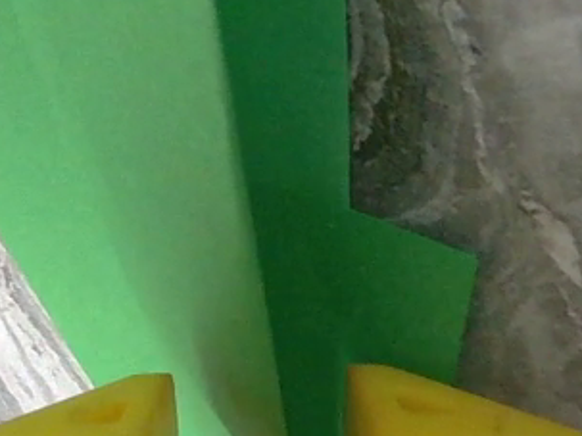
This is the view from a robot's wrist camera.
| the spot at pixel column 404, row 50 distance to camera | 89 mm. |
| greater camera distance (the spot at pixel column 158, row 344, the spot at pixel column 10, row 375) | The spot at pixel column 10, row 375. |
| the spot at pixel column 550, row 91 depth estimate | 81 mm. |
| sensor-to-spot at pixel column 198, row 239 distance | 115 mm. |
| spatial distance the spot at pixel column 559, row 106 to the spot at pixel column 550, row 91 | 2 mm. |
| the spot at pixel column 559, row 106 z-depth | 81 mm. |
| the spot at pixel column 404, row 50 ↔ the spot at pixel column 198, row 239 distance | 44 mm. |
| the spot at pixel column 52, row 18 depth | 122 mm. |
